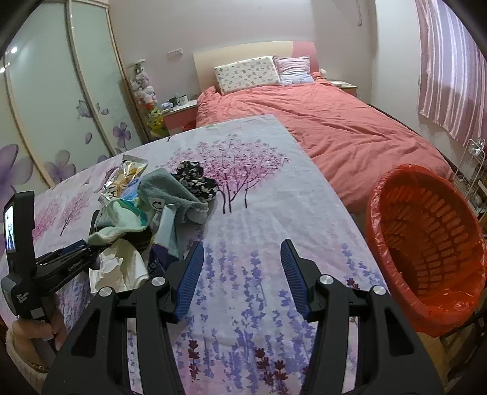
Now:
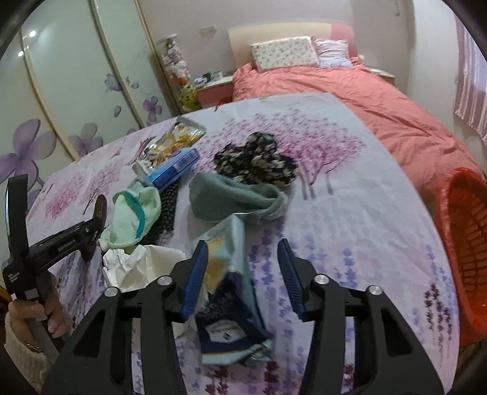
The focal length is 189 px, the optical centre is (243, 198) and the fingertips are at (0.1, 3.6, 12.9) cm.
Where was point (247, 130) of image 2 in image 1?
[189, 158]
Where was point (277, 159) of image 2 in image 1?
[198, 180]
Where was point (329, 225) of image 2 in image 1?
[241, 233]
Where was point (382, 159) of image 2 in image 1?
[304, 172]
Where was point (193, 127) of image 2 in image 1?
[138, 162]
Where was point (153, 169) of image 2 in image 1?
[115, 198]
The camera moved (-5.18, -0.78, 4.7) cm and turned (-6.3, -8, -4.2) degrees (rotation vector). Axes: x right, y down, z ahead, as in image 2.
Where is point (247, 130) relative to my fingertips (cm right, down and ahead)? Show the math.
Match in image 1: (189, 158)
Lens distortion: too large to triangulate
Estimated depth ~ 28.1 cm
Right of the camera ~ 0.7 cm
Down from the camera ~ -10.6 cm
Offset = (right, down, depth) - fingertips = (0.7, -10.6, 28.1) - (0.1, 3.6, 12.9) = (0.6, -14.2, 15.2) cm
If I closed now, would that point be between the fingertips? no
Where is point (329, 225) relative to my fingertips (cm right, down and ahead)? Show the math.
Match in image 1: (241, 233)
Lens distortion: too large to triangulate
Estimated depth ~ 15.1 cm
Right of the camera ~ 7.4 cm
Down from the camera ~ 2.3 cm
Offset = (right, down, depth) - fingertips = (7.4, 2.3, 15.1) - (0.1, 3.6, 12.9) = (7.3, -1.3, 2.2) cm
If I closed now, would that point be between the fingertips? no
